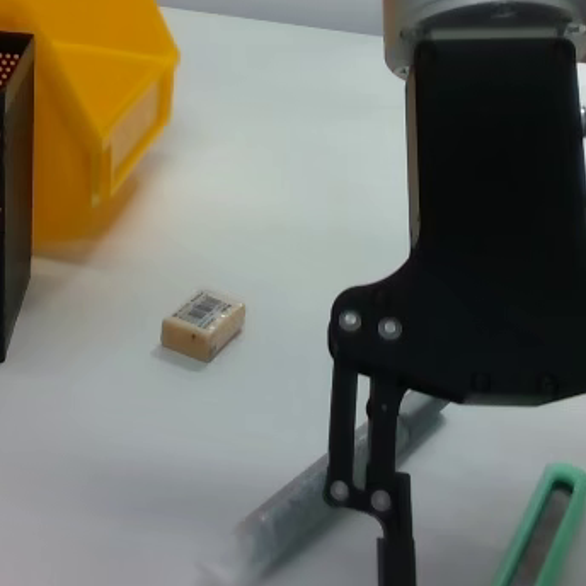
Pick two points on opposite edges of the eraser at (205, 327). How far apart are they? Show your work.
Real size ~ 2.4 cm
Edges: (183, 305), (225, 347)
Size in pixels = sqrt((225 - 183)**2 + (347 - 305)**2) = 59 px
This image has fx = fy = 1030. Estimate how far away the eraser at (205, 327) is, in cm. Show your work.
Depth = focal length * real size / size in pixels = 1030 * 2.4 / 59 = 41.9 cm
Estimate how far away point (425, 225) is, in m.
0.25
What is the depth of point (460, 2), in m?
0.25
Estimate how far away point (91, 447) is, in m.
0.35
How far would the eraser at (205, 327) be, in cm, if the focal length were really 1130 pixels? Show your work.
Depth = focal length * real size / size in pixels = 1130 * 2.4 / 59 = 46.0 cm
